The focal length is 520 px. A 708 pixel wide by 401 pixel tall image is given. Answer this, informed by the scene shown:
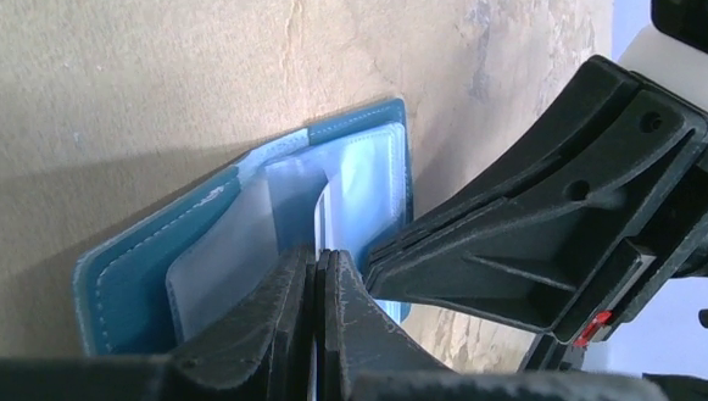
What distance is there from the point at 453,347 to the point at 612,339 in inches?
21.58

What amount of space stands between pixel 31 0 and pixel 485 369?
344 mm

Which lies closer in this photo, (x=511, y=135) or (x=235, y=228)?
(x=235, y=228)

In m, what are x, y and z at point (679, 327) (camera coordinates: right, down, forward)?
(0.428, 0.166, 0.697)

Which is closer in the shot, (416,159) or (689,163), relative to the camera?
(689,163)

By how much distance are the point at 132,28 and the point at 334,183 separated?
0.089 meters

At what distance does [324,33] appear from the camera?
17.9 cm

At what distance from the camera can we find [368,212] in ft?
0.668

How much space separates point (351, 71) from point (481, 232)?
7.6 centimetres

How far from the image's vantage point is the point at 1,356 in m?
0.111

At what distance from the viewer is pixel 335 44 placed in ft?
0.605

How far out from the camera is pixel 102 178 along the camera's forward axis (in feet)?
0.402

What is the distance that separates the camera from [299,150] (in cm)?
17.7

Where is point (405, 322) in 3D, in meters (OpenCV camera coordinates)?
(0.025, 0.059, 0.260)

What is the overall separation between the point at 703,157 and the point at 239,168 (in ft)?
0.515

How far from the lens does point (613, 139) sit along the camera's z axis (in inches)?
7.27

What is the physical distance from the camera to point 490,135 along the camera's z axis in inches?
12.35

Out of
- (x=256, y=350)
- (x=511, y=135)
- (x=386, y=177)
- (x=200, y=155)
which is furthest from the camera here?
(x=511, y=135)

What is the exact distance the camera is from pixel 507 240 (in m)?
0.199

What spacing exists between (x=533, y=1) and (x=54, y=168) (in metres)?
0.321

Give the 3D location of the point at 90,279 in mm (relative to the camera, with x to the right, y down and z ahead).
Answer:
(-62, 18, 122)

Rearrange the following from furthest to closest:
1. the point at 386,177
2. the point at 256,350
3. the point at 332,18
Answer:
the point at 386,177 > the point at 332,18 > the point at 256,350
